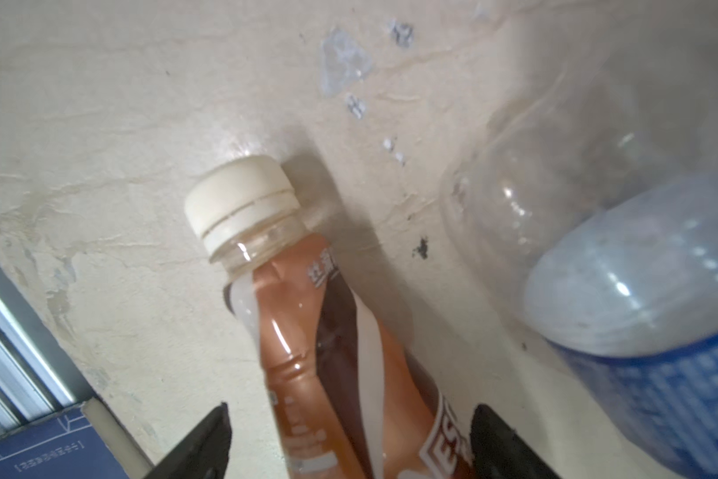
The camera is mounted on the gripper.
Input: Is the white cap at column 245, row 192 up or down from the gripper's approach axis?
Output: Up
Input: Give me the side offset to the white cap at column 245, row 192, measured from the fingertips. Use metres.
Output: 0.026 metres to the left
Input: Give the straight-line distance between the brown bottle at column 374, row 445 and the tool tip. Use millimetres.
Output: About 23 millimetres
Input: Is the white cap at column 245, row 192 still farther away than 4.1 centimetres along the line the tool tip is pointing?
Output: Nope
